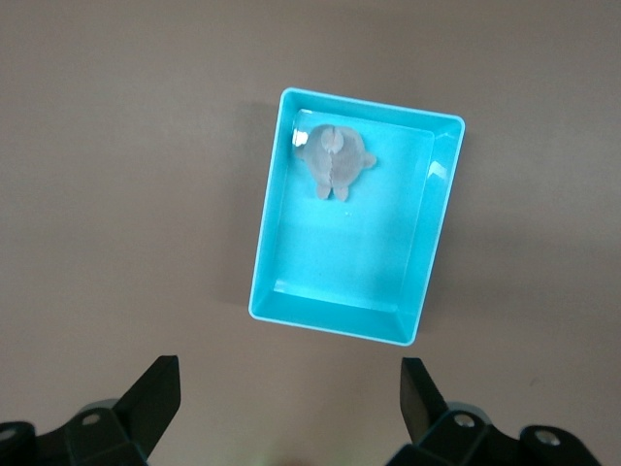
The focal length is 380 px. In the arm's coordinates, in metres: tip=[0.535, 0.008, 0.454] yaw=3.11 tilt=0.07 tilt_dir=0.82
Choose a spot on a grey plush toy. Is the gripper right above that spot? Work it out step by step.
Grey plush toy: pixel (335, 155)
Where the gripper would land: (319, 236)
Offset right in the image ≈ 0.025 m
Offset up in the image ≈ 0.124 m
Image right, in the arm's axes = (cos(yaw), sin(yaw)) = (cos(3.11), sin(3.11)) = (-1.000, 0.032)
Image up, in the arm's axes = (-sin(yaw), cos(yaw)) = (-0.032, -1.000)
Move = offset right × image right + offset up × image up = 0.025 × (-1.000, 0.032) + 0.124 × (-0.032, -1.000) = (-0.029, -0.123) m
New position = tip + move = (0.535, 0.008) + (-0.029, -0.123) = (0.506, -0.115) m
Length of the move = √((-0.029)² + (-0.123)²) = 0.126 m
Lined up (within 0.02 m)? 0.126 ≥ 0.02, so no
